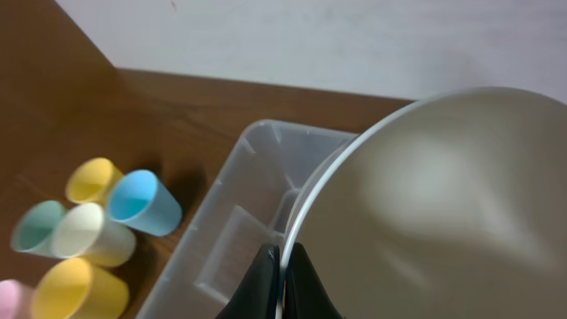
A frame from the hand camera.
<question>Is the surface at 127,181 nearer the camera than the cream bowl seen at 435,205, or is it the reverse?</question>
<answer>cream bowl seen at 435,205</answer>
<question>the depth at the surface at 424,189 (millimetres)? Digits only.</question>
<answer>137</answer>
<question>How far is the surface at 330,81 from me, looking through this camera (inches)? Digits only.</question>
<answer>19.9</answer>
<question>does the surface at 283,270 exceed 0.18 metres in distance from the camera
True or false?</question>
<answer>false</answer>
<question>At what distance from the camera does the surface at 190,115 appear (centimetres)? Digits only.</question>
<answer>58.9</answer>
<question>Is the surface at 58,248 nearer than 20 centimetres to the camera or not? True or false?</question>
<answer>false</answer>
